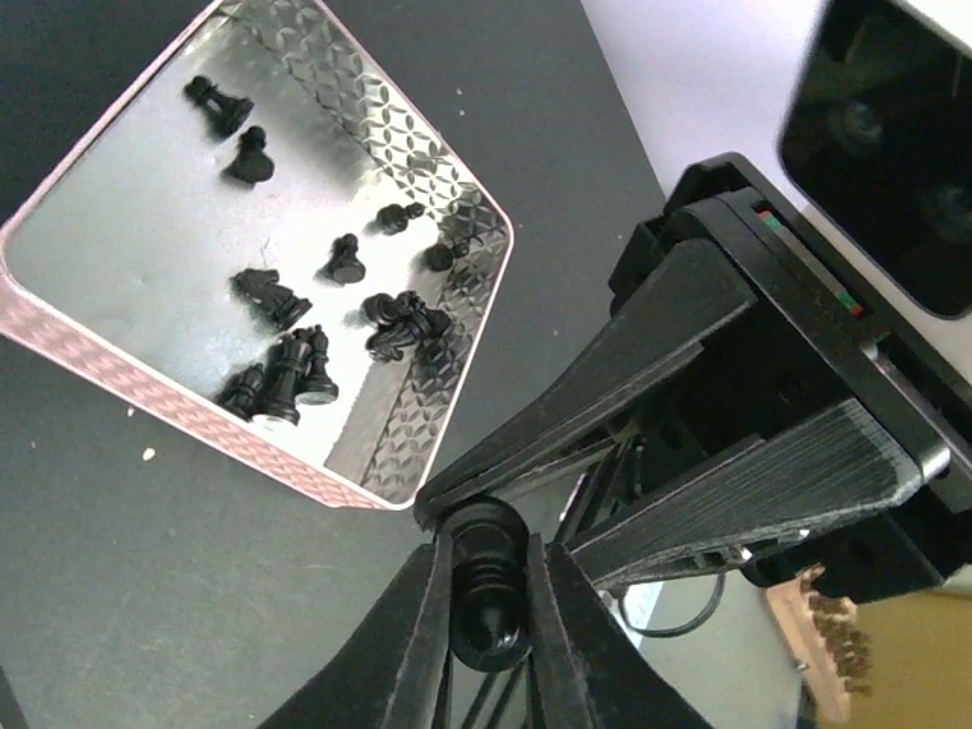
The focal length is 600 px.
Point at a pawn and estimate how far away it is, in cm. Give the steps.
Position in the image: (251, 167)
Edges: (238, 149), (273, 163)
Size in pixels = √((273 - 238)² + (163 - 149)²) = 38 px
Real size ≈ 1.6 cm
Depth = focal length · real size / size in pixels = 600 · 1.6 / 38 = 25.3 cm
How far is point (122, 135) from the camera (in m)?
0.23
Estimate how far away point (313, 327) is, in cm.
28.0
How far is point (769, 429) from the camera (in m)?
0.13
